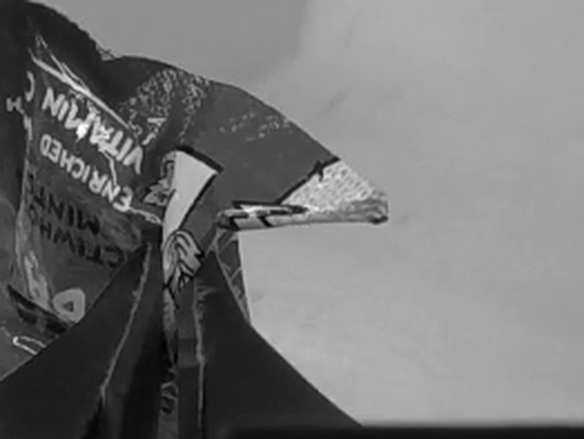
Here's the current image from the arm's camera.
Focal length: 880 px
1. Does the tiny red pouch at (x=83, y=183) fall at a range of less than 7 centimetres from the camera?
Nope
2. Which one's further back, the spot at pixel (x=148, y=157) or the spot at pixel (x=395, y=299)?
The spot at pixel (x=395, y=299)
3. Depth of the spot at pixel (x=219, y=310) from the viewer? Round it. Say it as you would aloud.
Eleven centimetres
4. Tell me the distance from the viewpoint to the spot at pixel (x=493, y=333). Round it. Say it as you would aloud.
Thirty-six centimetres
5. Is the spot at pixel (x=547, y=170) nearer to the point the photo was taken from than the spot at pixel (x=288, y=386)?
Nope
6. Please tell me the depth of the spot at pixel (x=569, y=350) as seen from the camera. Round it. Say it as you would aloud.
Thirty-six centimetres
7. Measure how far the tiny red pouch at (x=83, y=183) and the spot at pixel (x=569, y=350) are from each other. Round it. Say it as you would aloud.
Twenty-seven centimetres
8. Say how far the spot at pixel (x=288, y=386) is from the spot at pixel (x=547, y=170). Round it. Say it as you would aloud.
Thirty-two centimetres
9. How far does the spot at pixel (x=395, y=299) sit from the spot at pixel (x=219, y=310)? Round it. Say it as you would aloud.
Twenty-six centimetres
